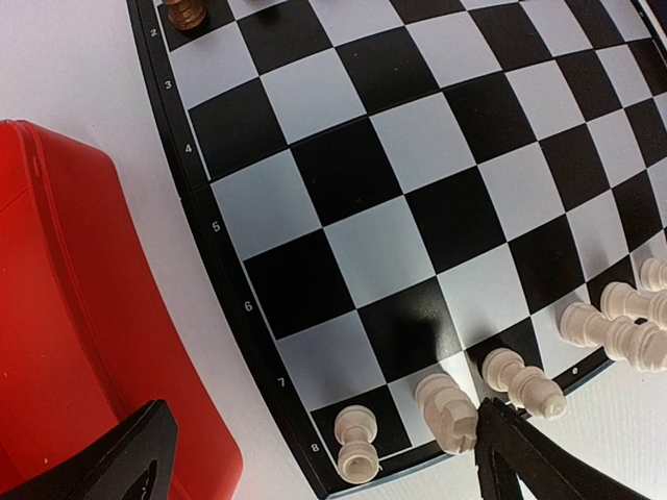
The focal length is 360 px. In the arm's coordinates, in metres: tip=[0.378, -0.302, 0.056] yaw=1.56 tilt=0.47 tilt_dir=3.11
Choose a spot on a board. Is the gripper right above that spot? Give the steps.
Board: pixel (409, 176)
Going straight down, the gripper lands at: (322, 387)
Error right in the picture ≈ 0.031 m
Error up in the picture ≈ 0.078 m
Picture right, in the arm's axes = (cos(yaw), sin(yaw)) = (cos(1.56), sin(1.56)) = (0.011, 1.000)
Picture up, in the arm's axes = (-sin(yaw), cos(yaw)) = (-1.000, 0.011)
Move = error right × picture right + error up × picture up = 0.031 × (0.011, 1.000) + 0.078 × (-1.000, 0.011) = (-0.078, 0.032) m
Target = tip + move = (0.378, -0.302) + (-0.078, 0.032) = (0.300, -0.270) m
Length of the move = √((-0.078)² + 0.032²) = 0.084 m
Lined up (within 0.02 m)? 0.084 ≥ 0.02, so no
